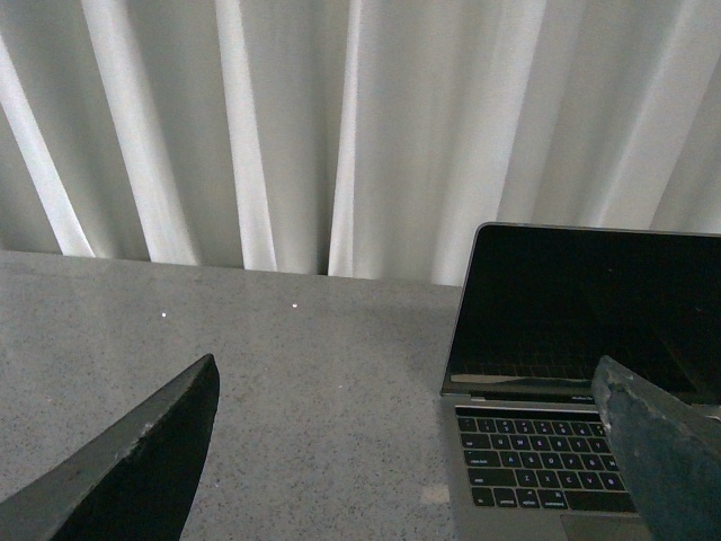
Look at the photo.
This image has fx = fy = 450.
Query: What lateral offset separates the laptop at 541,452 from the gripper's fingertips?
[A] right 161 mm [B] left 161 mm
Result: [A] right 161 mm
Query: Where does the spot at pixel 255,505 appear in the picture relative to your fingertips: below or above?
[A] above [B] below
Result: [B] below
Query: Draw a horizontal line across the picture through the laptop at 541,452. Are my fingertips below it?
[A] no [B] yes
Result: [A] no
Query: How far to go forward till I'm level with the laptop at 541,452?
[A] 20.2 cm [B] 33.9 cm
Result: [A] 20.2 cm
